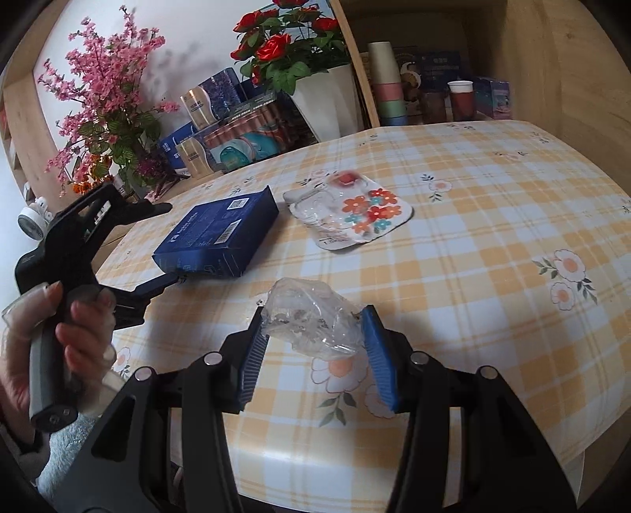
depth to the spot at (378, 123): 472 millimetres
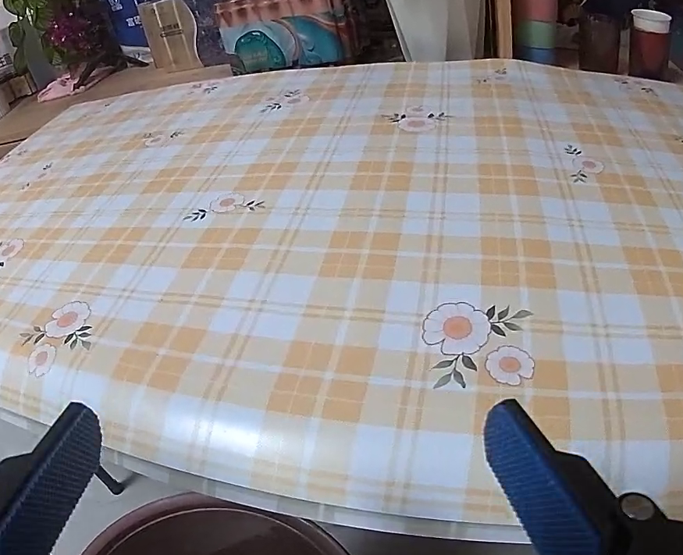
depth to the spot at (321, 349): 268 millimetres
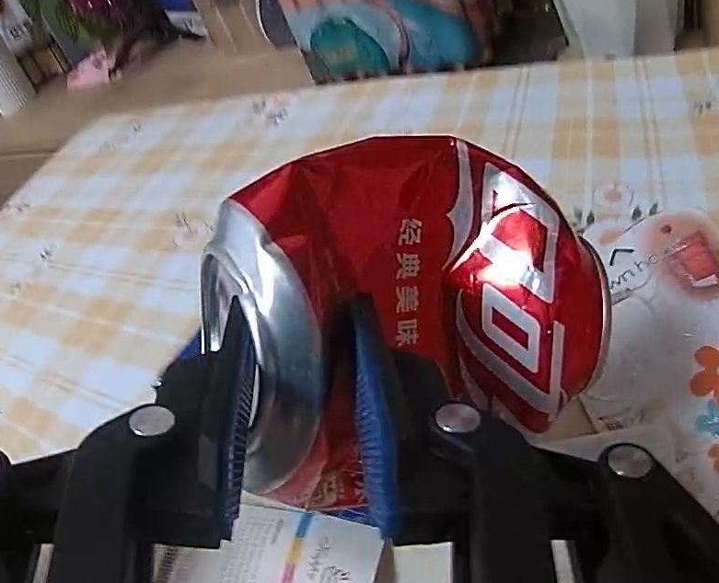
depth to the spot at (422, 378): 95 millimetres
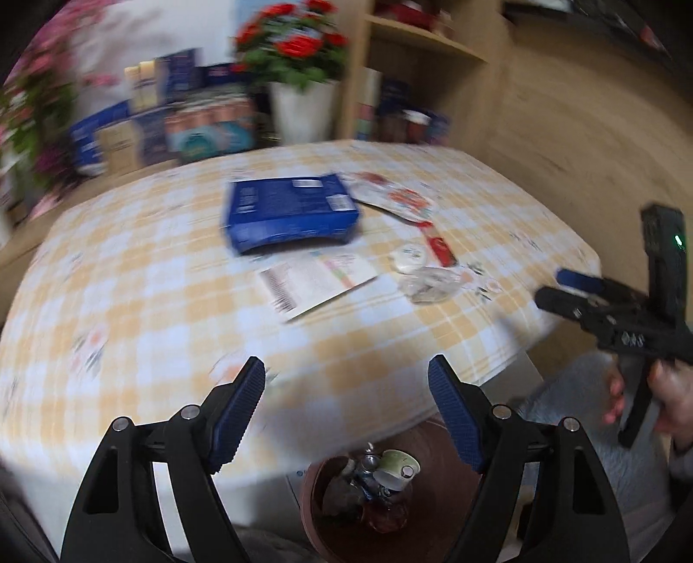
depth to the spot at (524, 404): 379 millimetres
